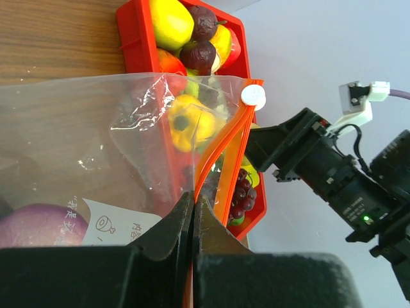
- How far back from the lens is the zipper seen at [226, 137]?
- 14.7 centimetres
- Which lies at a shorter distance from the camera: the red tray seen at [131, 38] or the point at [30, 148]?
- the point at [30, 148]
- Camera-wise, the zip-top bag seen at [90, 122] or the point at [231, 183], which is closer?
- the point at [231, 183]
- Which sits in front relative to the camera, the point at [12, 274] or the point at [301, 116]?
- the point at [12, 274]
